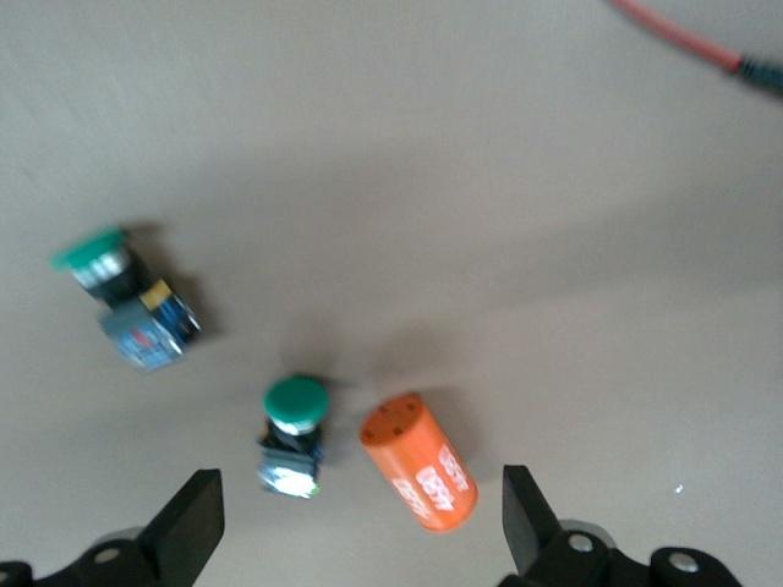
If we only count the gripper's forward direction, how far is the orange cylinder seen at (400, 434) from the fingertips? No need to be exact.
11 centimetres
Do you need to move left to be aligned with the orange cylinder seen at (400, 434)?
no
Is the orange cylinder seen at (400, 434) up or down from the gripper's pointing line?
down
